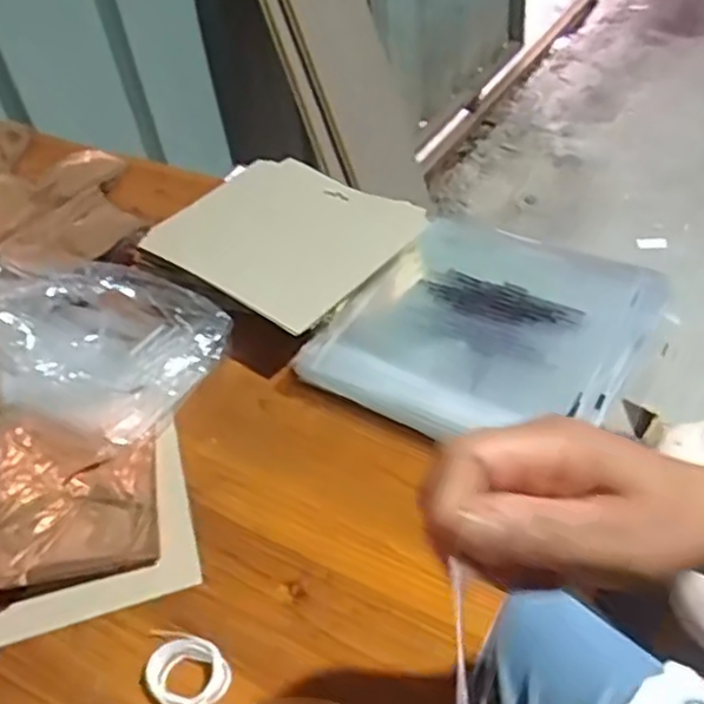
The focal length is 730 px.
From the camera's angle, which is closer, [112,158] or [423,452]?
[423,452]

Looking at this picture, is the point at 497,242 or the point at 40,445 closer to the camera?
the point at 40,445

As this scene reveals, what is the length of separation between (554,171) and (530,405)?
1.76 m

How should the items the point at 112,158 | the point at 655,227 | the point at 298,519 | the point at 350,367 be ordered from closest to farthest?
the point at 298,519, the point at 350,367, the point at 112,158, the point at 655,227

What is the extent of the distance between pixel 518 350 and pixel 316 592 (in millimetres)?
228

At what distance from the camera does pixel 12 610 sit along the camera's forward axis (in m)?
0.44

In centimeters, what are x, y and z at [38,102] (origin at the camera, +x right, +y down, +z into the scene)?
(-51.3, -40.9, 118.5)

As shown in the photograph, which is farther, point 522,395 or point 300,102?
point 300,102

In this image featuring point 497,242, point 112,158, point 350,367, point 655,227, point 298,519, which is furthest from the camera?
point 655,227

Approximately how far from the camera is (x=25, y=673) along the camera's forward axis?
16.45 inches

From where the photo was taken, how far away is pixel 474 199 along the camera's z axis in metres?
2.14

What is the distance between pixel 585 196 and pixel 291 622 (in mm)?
1878

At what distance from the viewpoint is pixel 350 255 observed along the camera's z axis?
0.67 m

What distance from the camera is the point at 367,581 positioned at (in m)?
0.44

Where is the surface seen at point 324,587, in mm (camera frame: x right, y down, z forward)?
(-16, 140, 441)

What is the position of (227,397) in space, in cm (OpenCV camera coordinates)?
(-9.5, 3.5, 55.8)

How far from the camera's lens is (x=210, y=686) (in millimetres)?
402

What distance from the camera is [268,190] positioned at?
0.70 m

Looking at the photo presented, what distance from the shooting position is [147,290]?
0.58 metres

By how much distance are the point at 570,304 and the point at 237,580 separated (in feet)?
1.04

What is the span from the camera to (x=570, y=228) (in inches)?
79.77

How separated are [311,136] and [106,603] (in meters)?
1.10
